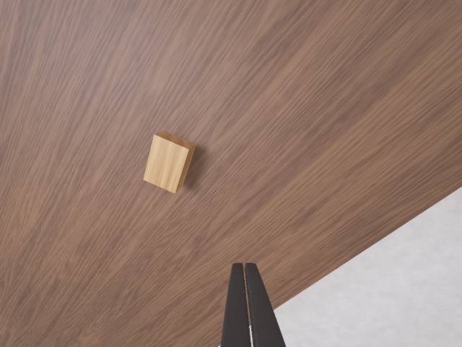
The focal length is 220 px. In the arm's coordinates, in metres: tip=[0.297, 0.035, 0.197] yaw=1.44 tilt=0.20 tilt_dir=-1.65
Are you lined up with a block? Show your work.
Block: pixel (168, 161)
Going straight down, the gripper lands at: (257, 186)
Error right in the image ≈ -0.077 m
Error up in the image ≈ 0.024 m
Image right, in the arm's axes = (cos(yaw), sin(yaw)) = (cos(1.44), sin(1.44)) = (0.130, 0.991)
Image up, in the arm's axes = (-sin(yaw), cos(yaw)) = (-0.991, 0.130)
Move = error right × image right + error up × image up = -0.077 × (0.130, 0.991) + 0.024 × (-0.991, 0.130) = (-0.034, -0.073) m
New position = tip + move = (0.297, 0.035) + (-0.034, -0.073) = (0.263, -0.038) m
Distance to move = √((-0.034)² + (-0.073)²) = 0.081 m
Lined up (within 0.02 m)? 0.081 ≥ 0.02, so no
